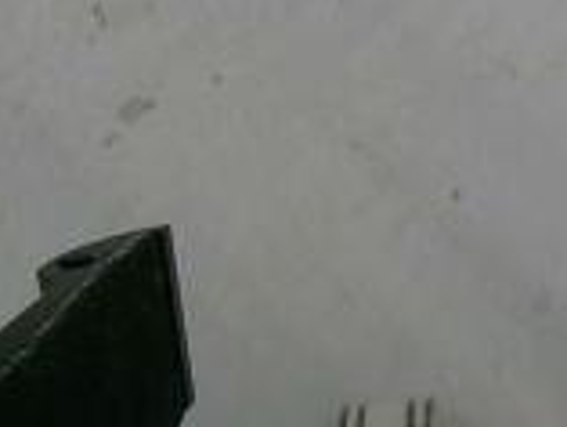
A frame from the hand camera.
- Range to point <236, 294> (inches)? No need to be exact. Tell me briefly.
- 7 inches.
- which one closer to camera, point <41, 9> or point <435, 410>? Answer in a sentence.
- Point <435, 410> is in front.
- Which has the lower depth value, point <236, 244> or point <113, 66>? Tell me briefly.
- Should be point <236, 244>.
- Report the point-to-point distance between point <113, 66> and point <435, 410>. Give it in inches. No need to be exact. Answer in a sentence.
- They're about 5 inches apart.
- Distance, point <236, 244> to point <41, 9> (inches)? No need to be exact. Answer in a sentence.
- I'd say 4 inches.
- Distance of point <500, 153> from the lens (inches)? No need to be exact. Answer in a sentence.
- It's 7 inches away.
